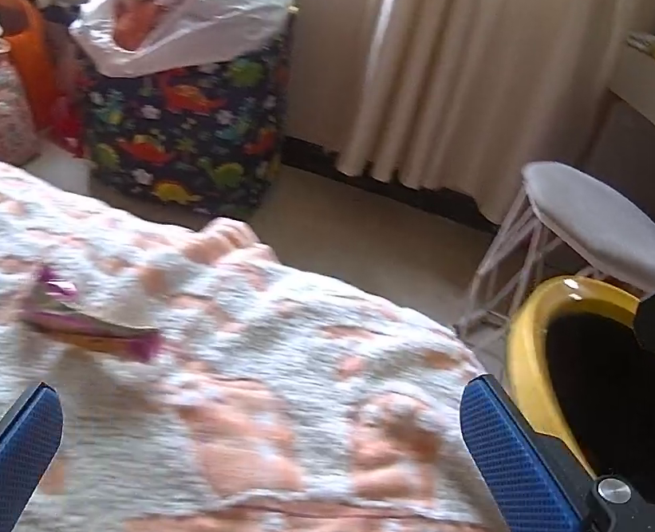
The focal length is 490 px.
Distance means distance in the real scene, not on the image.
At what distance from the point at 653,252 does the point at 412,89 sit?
0.716 meters

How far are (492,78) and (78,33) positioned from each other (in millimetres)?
1039

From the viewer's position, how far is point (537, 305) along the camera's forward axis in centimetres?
31.8

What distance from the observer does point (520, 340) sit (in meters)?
0.293

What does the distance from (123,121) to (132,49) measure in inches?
7.49

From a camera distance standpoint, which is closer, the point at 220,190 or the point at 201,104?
the point at 201,104

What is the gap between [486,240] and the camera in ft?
4.901

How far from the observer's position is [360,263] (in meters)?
1.239

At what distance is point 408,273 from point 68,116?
112.8cm

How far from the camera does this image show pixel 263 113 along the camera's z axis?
1.100 m

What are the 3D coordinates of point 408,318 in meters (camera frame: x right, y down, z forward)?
(0.056, 0.036, 0.332)

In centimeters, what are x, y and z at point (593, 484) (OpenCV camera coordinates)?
(4.9, 3.9, 7.3)

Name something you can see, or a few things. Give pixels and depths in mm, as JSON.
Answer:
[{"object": "blanket", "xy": [176, 506], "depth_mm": 180}]

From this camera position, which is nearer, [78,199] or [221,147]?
[78,199]

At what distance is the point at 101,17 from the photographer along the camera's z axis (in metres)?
0.889

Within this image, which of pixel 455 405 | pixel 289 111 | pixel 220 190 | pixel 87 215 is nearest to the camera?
pixel 455 405

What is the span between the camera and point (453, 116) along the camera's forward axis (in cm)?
124.0

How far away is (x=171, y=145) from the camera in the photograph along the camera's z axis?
3.423 ft
